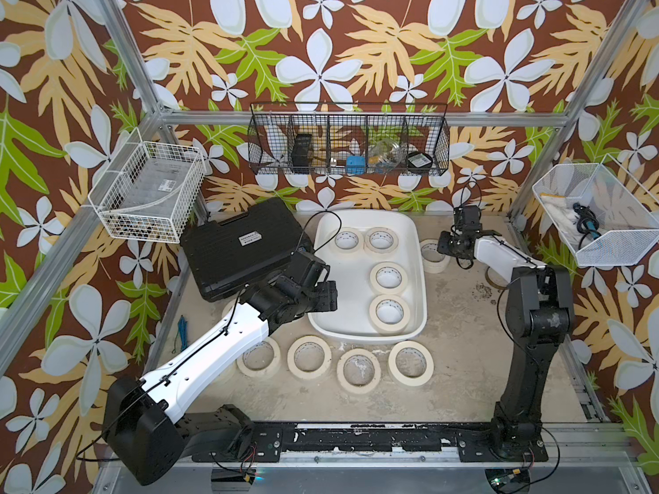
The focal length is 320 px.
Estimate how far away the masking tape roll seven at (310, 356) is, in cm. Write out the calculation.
Opposite edges: (291, 366), (329, 347)
Real span ≈ 11.2 cm
Apparent span = √((329 − 291)² + (366 − 347)²) = 42 px
Distance from the camera = focal length × real span ÷ apparent span = 320 × 11.2 ÷ 42 = 85.3 cm
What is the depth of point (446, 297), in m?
1.006
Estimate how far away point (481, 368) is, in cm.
87.1
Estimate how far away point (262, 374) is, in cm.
82.6
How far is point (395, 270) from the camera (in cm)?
103.1
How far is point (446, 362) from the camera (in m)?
0.881
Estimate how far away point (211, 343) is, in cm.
47.0
